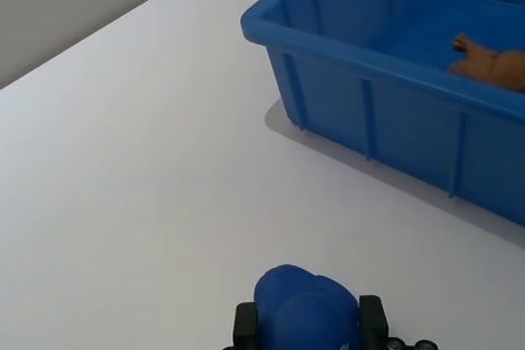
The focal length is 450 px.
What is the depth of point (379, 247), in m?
0.198
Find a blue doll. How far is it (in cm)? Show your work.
Pixel: (307, 344)
Edges: (260, 341), (360, 332)
Apparent size = sqrt((360 - 260)^2 + (341 - 332)^2) = 100 px
Actual size ≈ 3.6 cm
Depth = focal length * actual size / apparent size = 450 * 3.6 / 100 = 16.2 cm
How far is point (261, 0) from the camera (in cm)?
21.9
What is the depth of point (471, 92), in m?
0.150
